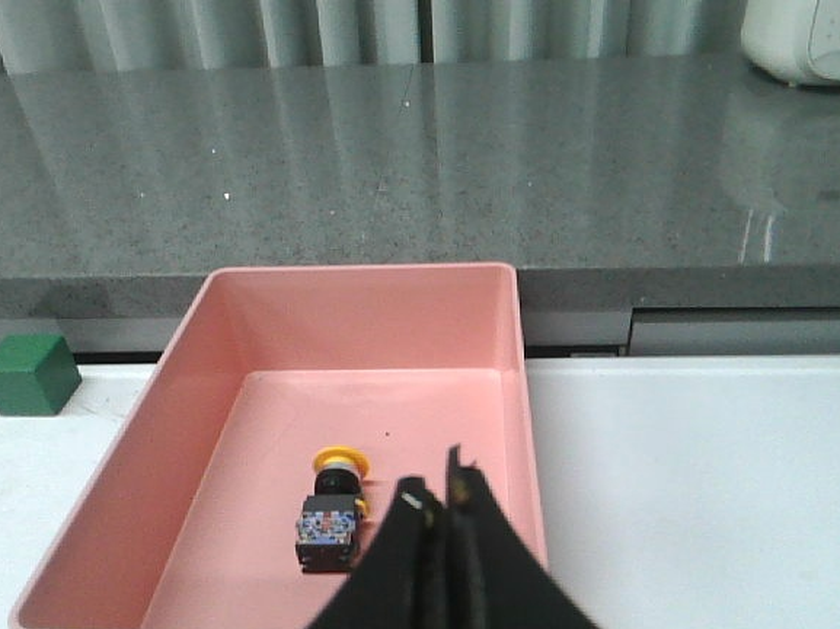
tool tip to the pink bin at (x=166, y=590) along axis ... 10.1 in
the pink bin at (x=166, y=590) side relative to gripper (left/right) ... Left
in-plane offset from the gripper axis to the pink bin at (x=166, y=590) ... Left by 6.5 in, down by 9.0 in
